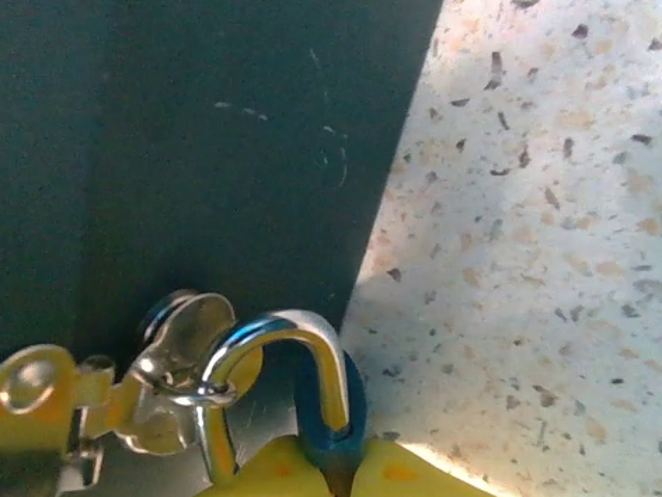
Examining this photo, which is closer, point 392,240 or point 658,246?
point 658,246

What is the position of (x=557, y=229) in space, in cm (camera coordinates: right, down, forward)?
(3.4, -0.3, 8.3)

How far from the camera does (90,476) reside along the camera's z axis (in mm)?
60

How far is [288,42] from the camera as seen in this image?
0.204 ft

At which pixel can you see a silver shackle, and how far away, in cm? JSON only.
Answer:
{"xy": [286, 336], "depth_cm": 6.9}

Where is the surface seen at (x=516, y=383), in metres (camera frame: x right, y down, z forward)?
(0.030, 0.022, 0.088)

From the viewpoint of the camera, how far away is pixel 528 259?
85mm

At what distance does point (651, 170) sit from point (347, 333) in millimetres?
58

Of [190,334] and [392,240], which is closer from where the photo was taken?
[190,334]

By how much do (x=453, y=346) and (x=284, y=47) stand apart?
0.057 metres

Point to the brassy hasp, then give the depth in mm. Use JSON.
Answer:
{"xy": [20, 452], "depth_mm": 53}

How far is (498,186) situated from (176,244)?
0.170ft

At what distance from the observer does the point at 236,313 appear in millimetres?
75

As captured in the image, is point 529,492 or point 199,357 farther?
point 529,492

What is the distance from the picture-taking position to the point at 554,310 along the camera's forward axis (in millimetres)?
84

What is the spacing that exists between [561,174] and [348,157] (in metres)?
0.032

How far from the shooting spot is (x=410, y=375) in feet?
0.324

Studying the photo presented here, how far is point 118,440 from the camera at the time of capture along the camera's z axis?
0.066 m

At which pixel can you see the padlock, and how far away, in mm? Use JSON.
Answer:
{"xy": [345, 420], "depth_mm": 81}

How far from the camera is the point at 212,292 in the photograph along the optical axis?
65 mm
